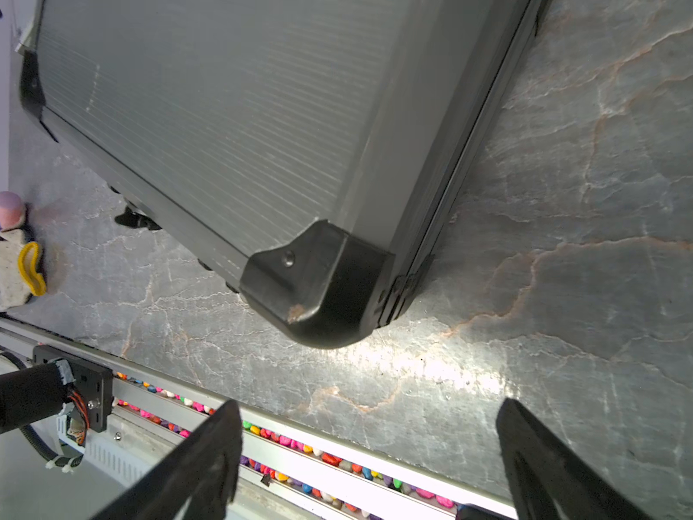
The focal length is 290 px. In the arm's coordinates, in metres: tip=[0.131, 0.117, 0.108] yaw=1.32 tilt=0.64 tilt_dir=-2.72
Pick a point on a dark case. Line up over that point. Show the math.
Dark case: pixel (221, 113)
Going straight down, the gripper lands at: (435, 342)
Offset right in the image ≈ -0.072 m
Offset up in the image ≈ 0.107 m
Image right, in the arm's axes = (cos(yaw), sin(yaw)) = (cos(1.32), sin(1.32)) = (0.248, 0.969)
Image up, in the arm's axes = (-sin(yaw), cos(yaw)) = (-0.969, 0.248)
Move = offset right × image right + offset up × image up = -0.072 × (0.248, 0.969) + 0.107 × (-0.969, 0.248) = (-0.122, -0.043) m
Goal = tip + move = (0.131, 0.117) + (-0.122, -0.043) = (0.009, 0.074) m
Distance to move = √((-0.122)² + (-0.043)²) = 0.129 m
Lined up to begin with (within 0.02 m)? 0.129 ≥ 0.02, so no
